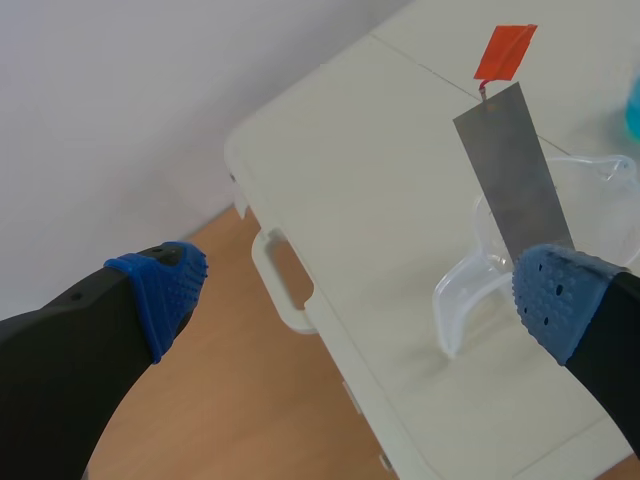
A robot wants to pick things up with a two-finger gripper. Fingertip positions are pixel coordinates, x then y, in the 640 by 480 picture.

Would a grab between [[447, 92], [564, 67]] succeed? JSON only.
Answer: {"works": true}

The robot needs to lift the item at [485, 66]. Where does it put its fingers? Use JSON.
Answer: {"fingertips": [[457, 103], [545, 55]]}

